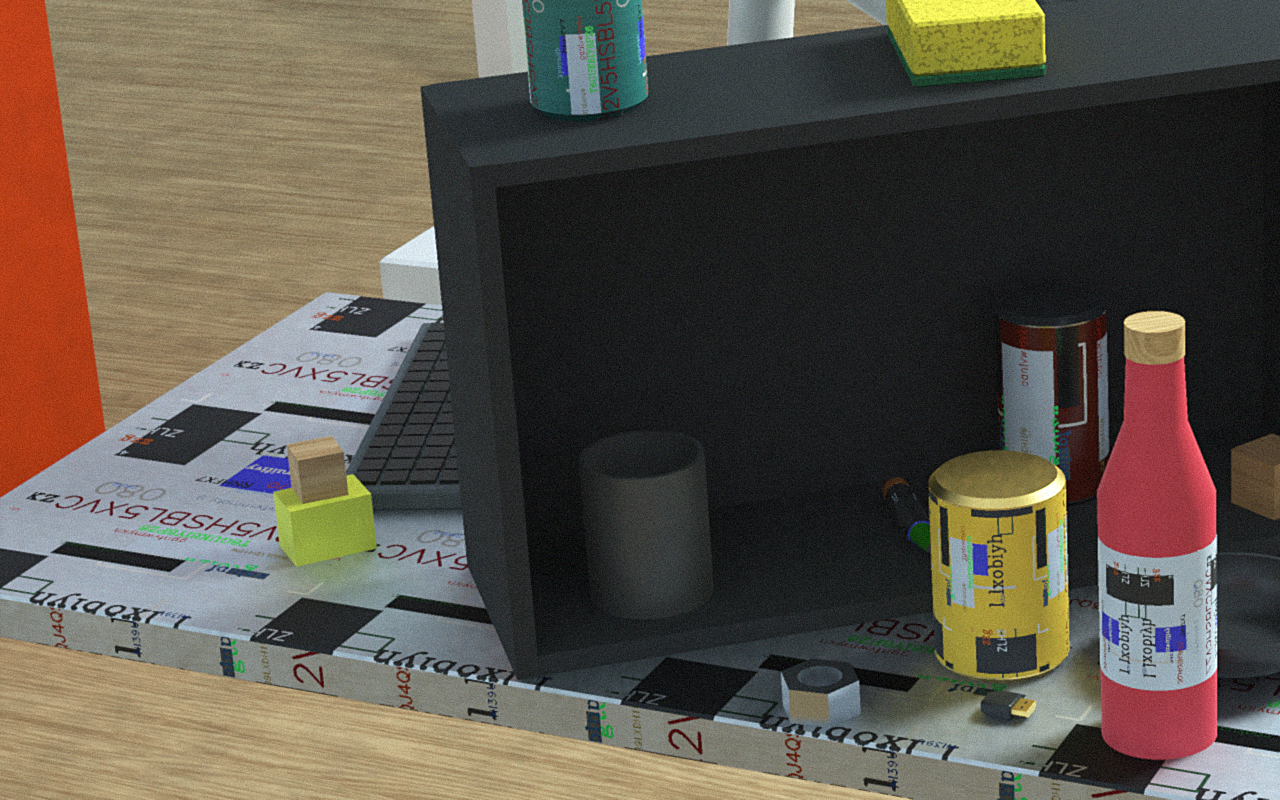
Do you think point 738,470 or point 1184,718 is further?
point 738,470

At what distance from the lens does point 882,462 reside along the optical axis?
2018mm

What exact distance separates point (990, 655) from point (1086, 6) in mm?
406

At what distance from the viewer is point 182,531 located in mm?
2058

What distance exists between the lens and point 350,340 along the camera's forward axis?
2.36m

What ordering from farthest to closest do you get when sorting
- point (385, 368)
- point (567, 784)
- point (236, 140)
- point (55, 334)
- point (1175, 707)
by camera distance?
1. point (236, 140)
2. point (55, 334)
3. point (567, 784)
4. point (385, 368)
5. point (1175, 707)

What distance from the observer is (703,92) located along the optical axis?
182.0 cm

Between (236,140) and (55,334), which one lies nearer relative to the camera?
(55,334)

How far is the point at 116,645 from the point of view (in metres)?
1.96

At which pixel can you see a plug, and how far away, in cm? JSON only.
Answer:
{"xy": [1006, 705], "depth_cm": 174.4}

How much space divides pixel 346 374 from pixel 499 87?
48.1cm

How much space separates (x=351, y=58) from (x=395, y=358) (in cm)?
308.6

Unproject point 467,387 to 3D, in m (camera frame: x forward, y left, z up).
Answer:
(1.859, 0.098, 0.007)

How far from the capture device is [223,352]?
13.491 ft

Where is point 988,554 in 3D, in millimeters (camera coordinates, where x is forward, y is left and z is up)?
(1756, -187, -83)

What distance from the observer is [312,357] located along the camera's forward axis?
7.642ft

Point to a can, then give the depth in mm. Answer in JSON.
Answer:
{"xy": [1055, 381], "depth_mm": 1933}

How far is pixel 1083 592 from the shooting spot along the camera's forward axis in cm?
188.6

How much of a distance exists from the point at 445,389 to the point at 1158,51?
0.59 m
